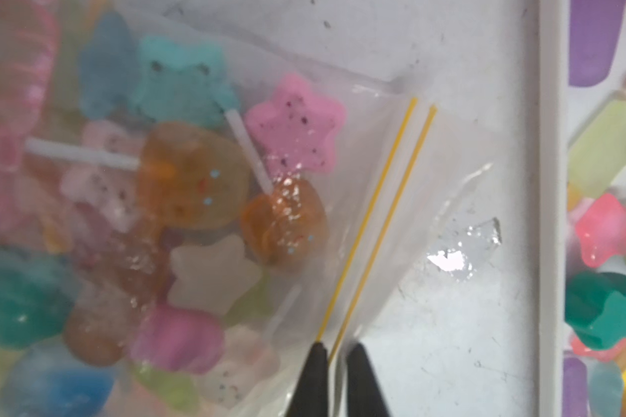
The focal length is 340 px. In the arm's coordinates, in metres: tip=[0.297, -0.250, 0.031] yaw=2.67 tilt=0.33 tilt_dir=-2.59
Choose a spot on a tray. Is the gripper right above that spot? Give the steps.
Tray: pixel (550, 187)
Where the gripper would land: (337, 337)
Gap right in the picture ≈ 0.062 m
Gap up in the picture ≈ 0.044 m
Picture right, in the arm's axes = (cos(yaw), sin(yaw)) = (cos(2.67), sin(2.67)) = (-0.891, 0.454)
Picture up, in the arm's axes = (-sin(yaw), cos(yaw)) = (-0.454, -0.891)
Move = gap right · picture right + gap up · picture up = 0.062 · (-0.891, 0.454) + 0.044 · (-0.454, -0.891) = (-0.075, -0.011) m
New position = tip + move = (0.297, -0.250) + (-0.075, -0.011) = (0.222, -0.261) m
Length of the move = √((-0.075)² + (-0.011)²) = 0.076 m
Lined up (within 0.02 m)? 0.076 ≥ 0.02, so no
